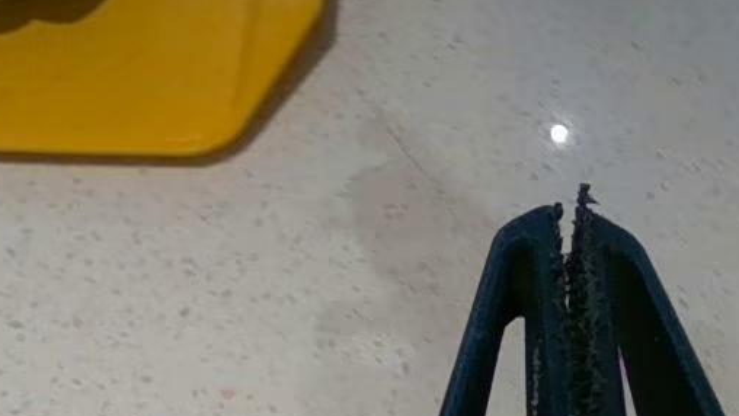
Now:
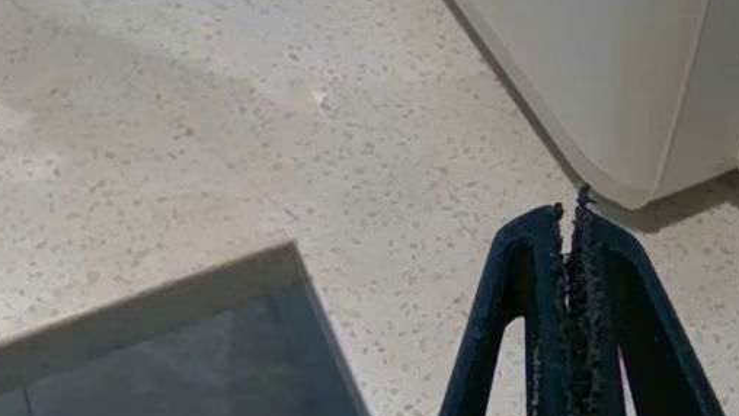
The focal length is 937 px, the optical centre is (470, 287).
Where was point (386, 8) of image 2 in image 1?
out of view
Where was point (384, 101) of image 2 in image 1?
out of view
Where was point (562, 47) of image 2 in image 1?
out of view
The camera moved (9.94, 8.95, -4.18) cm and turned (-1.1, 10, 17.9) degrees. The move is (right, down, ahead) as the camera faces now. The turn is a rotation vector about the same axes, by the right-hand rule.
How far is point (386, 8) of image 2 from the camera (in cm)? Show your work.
Same point in image 1: out of view, so can't triangulate
Depth by eye ≈ 45.5 cm
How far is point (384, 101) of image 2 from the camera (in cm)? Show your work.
Same point in image 1: out of view, so can't triangulate
Depth by eye ≈ 42.9 cm
